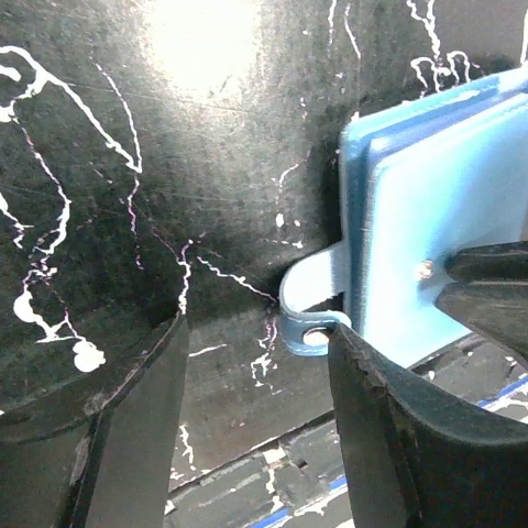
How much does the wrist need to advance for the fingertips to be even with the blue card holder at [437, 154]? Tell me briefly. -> About 2.6 centimeters.
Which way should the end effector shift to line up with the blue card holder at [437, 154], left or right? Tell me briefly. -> Going by the photo, right.
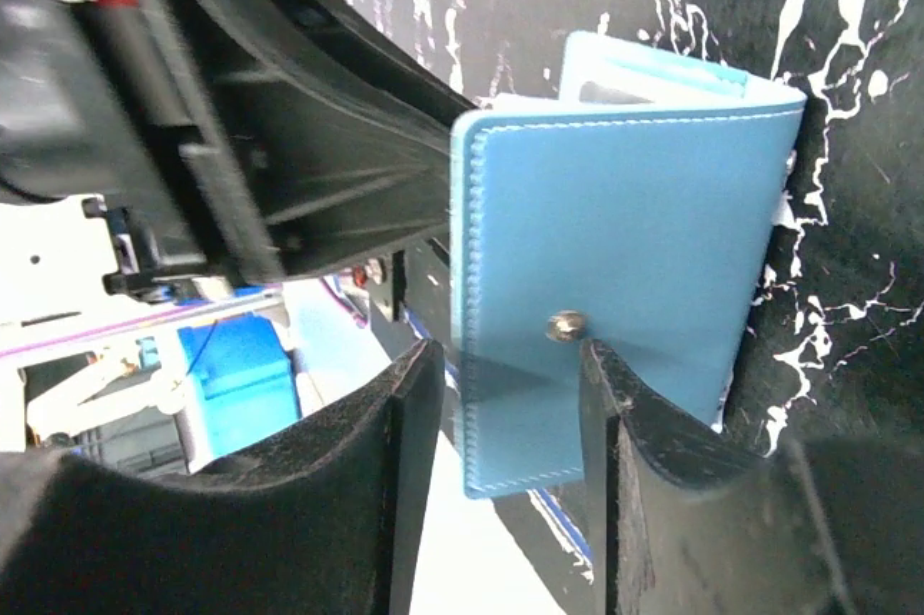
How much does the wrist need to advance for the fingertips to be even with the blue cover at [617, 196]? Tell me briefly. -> About 1.8 centimeters.
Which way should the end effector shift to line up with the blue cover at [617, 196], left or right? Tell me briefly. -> Going by the photo, right.
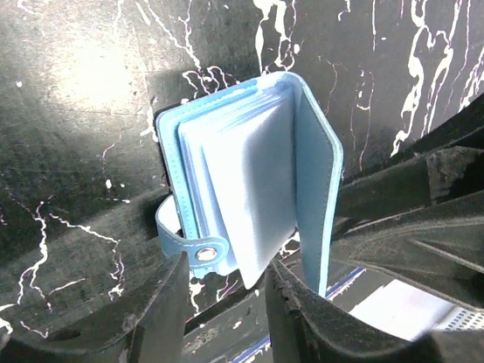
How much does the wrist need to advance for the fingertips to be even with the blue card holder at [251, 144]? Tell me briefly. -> About 5.8 centimeters.
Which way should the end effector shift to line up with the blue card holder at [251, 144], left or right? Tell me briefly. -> Going by the photo, right.
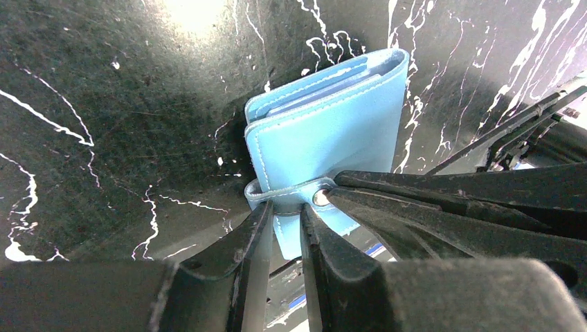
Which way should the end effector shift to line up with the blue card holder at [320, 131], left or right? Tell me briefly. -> Going by the photo, right.
